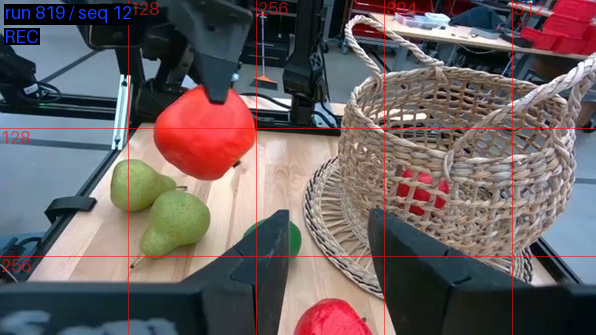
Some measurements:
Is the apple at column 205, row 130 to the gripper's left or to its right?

left

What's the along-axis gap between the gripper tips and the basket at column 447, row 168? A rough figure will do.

about 0.19 m

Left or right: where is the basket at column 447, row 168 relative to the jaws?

right

